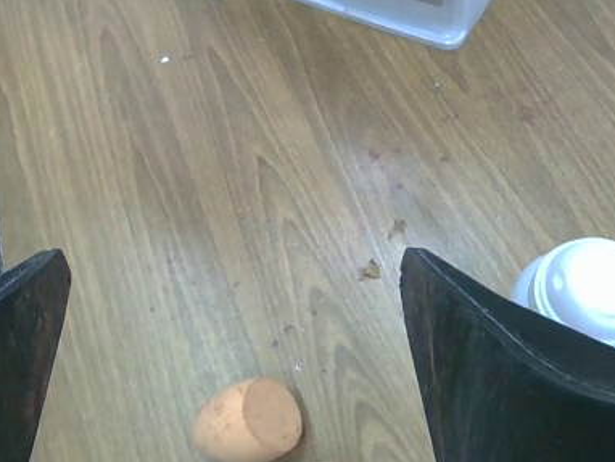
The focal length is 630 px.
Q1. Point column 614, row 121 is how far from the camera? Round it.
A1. 36 cm, roughly.

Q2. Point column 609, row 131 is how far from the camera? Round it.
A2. 35 cm, roughly.

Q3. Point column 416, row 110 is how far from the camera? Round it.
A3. 38 cm, roughly.

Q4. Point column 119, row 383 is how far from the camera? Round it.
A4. 36 cm, roughly.

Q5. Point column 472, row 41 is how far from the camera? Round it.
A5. 39 cm, roughly.

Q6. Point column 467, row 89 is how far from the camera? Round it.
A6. 38 cm, roughly.

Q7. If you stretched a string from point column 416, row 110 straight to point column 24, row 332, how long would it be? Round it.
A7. Around 30 cm, point to point.

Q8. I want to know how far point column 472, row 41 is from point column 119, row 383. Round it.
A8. It comes to 29 cm.

